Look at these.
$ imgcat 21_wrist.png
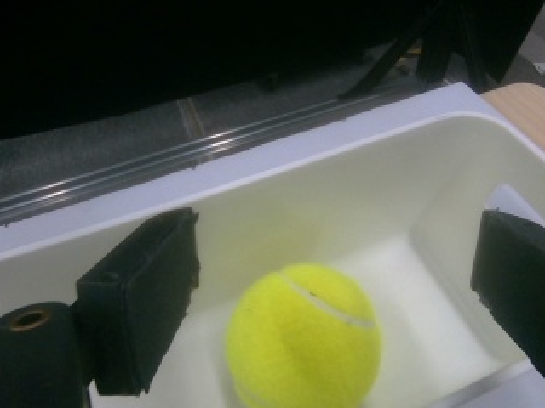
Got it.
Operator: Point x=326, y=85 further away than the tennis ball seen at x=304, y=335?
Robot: yes
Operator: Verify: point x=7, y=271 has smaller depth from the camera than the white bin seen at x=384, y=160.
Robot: yes
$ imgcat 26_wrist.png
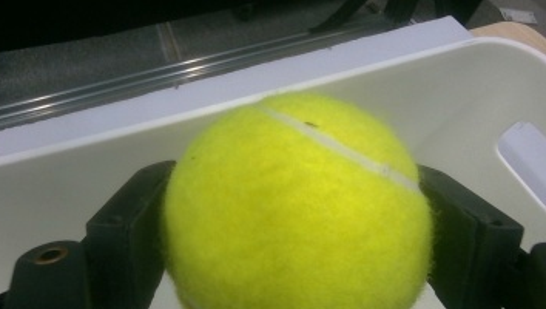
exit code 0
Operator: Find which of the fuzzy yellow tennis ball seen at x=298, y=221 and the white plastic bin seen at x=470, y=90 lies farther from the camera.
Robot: white plastic bin
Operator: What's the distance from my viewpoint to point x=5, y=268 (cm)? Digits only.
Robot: 13
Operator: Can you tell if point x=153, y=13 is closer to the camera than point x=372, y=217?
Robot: no
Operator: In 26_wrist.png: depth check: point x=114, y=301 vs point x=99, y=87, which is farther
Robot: point x=99, y=87
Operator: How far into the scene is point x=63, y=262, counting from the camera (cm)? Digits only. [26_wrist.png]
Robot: 6
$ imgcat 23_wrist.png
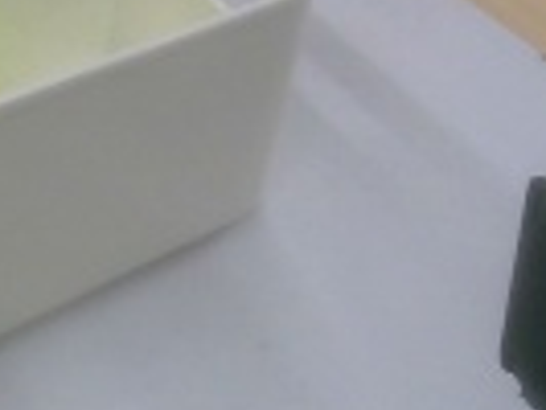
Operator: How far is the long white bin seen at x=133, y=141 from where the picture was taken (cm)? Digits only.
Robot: 22
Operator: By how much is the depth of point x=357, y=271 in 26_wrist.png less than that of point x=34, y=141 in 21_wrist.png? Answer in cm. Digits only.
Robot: 124
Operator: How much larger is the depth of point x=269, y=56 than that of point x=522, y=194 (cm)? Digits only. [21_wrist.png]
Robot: 102
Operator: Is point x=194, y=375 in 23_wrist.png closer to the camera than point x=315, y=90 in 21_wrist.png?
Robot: yes
